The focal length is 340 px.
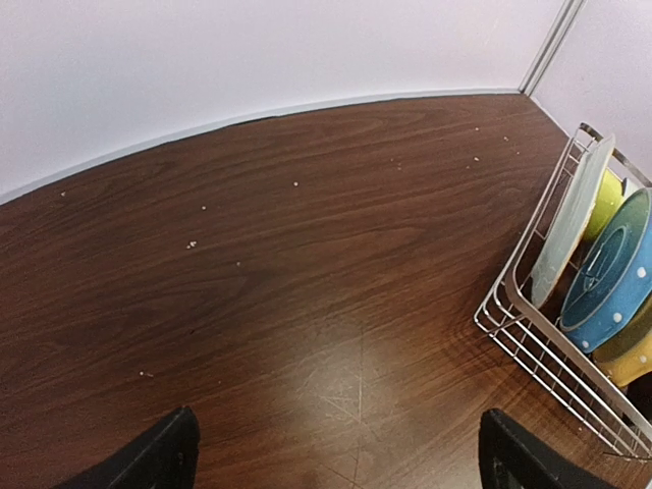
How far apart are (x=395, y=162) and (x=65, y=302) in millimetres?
432

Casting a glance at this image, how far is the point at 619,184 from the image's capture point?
0.342 meters

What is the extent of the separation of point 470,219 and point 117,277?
1.357 ft

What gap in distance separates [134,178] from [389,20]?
16.51 inches

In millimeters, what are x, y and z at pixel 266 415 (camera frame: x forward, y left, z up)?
(264, 57, -135)

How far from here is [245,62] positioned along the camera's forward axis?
1.296 ft

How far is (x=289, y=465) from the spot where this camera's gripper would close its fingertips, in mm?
197

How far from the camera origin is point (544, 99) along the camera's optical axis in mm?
661

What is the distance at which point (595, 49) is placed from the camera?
488 millimetres

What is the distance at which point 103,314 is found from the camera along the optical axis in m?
0.282

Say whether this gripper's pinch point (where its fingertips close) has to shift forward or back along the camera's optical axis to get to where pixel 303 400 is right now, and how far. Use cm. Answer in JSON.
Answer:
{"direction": "forward", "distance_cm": 18.2}

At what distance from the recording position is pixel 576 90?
22.66 inches

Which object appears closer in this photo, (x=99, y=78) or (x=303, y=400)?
(x=303, y=400)

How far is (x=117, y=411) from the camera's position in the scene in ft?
0.789

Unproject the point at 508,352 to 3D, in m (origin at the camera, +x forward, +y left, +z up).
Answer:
(0.321, -0.184, -0.103)

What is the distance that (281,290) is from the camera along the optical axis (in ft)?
1.069

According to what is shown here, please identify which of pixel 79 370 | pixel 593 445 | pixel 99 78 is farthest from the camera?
pixel 99 78

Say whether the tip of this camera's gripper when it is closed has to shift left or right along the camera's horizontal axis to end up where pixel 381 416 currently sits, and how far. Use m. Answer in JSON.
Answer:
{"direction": "right", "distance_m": 0.040}

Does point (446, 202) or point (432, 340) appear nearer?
point (432, 340)

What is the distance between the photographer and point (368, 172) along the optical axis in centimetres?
42.4

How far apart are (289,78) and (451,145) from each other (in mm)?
261

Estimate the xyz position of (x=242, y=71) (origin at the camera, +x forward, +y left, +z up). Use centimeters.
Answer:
(40.6, 12.3, 24.6)

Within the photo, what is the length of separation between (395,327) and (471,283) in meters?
0.107

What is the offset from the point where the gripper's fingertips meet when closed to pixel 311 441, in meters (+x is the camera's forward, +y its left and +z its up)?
(0.165, 0.021, -0.103)

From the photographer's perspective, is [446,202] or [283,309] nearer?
[283,309]

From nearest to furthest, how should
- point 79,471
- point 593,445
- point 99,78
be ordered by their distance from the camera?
point 79,471 → point 593,445 → point 99,78

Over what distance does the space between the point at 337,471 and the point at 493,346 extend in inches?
7.86
